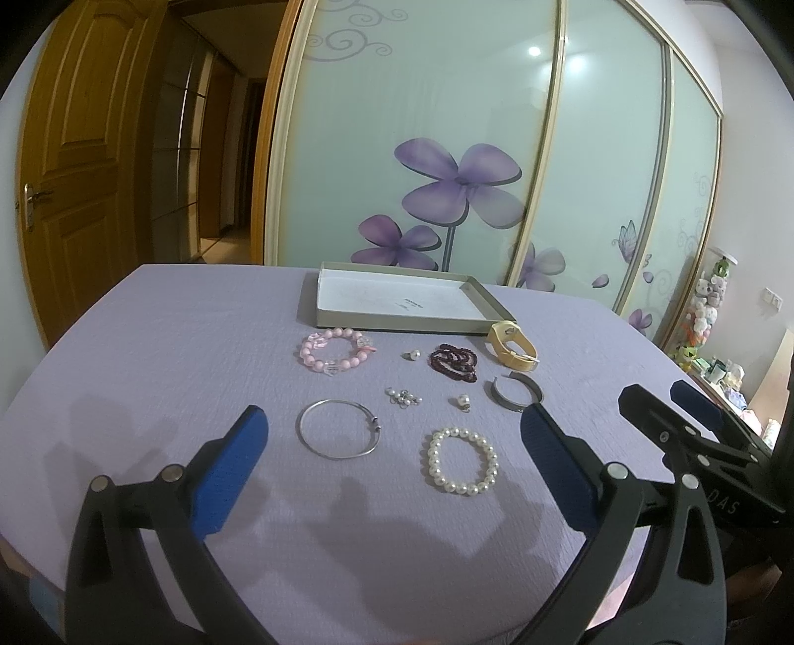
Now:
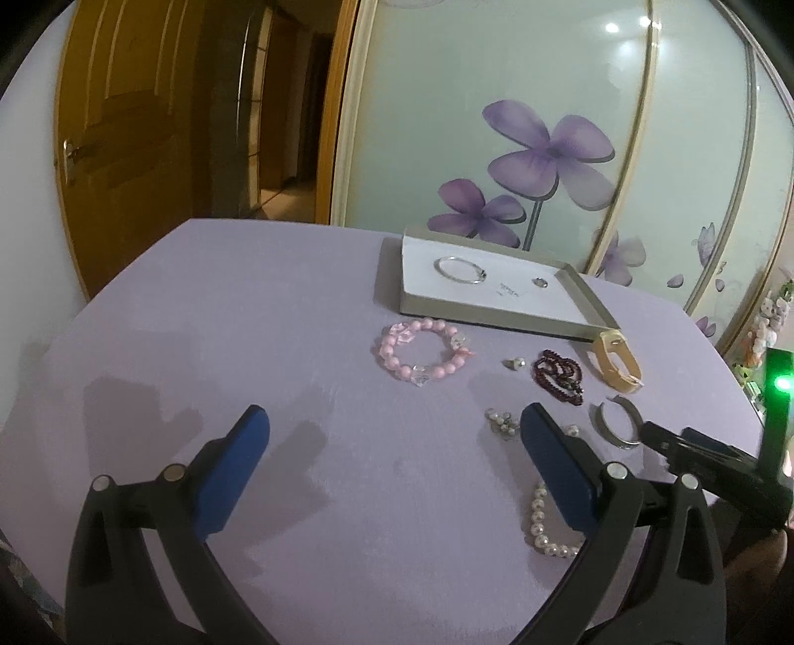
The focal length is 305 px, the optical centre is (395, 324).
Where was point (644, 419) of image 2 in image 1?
[542, 390]
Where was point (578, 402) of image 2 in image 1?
[472, 380]
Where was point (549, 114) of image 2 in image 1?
[456, 146]
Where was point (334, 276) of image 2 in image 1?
[264, 303]
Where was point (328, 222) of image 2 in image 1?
[261, 264]
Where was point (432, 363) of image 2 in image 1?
[341, 358]
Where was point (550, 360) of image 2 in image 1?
[446, 351]
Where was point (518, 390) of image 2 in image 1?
[416, 374]
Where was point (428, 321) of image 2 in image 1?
[338, 330]
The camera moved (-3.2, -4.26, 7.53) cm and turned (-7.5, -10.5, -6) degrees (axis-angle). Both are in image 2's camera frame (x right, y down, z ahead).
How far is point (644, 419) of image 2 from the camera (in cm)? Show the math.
Match in image 1: (542, 390)
Lens distortion: too large to triangulate
Depth by eye ≈ 23.9 cm
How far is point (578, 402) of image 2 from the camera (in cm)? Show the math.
Match in image 1: (472, 380)
Lens distortion: too large to triangulate
Depth by eye ≈ 24.9 cm
